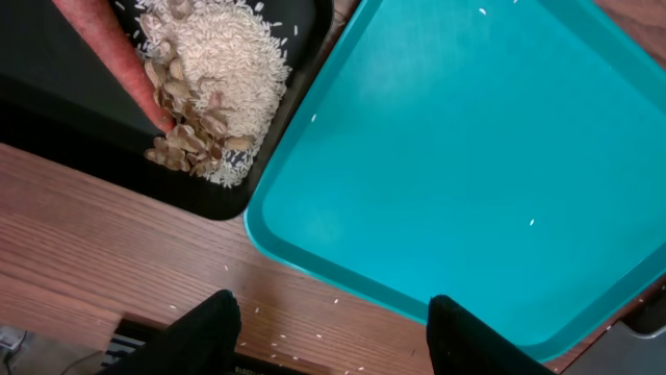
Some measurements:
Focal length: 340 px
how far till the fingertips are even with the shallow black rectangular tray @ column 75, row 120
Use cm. 18.4
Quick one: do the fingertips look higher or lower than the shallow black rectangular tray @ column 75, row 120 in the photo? lower
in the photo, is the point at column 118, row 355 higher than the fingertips no
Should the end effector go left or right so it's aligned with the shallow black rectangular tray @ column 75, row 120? left
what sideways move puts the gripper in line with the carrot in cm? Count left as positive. +14.7
